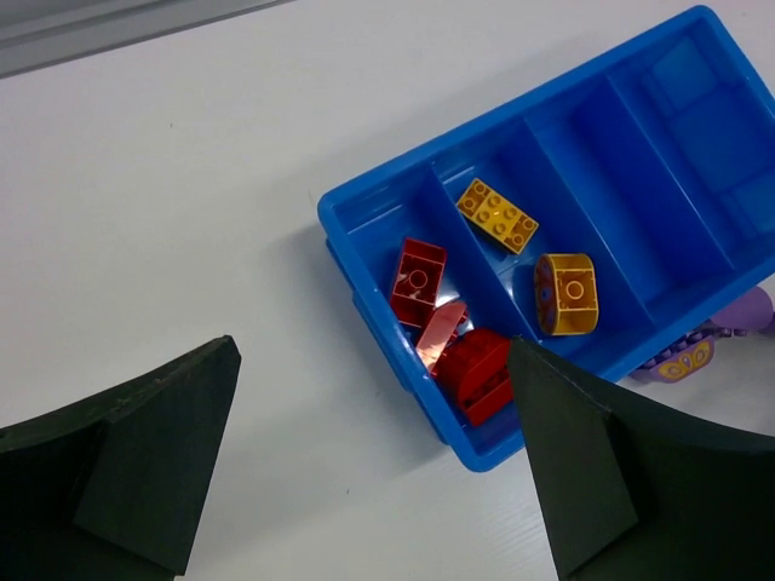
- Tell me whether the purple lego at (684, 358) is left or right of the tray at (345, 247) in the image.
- right
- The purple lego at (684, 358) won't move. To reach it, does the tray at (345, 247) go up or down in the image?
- down
